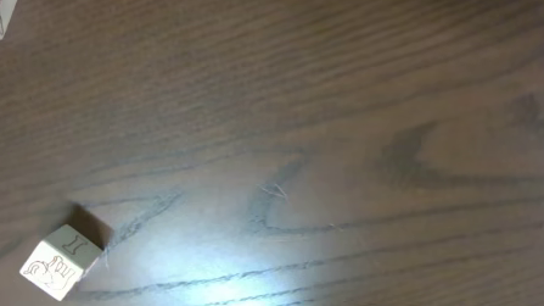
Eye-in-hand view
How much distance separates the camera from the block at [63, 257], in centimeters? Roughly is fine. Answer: about 23 cm
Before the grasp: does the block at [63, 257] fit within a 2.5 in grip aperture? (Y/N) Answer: Y
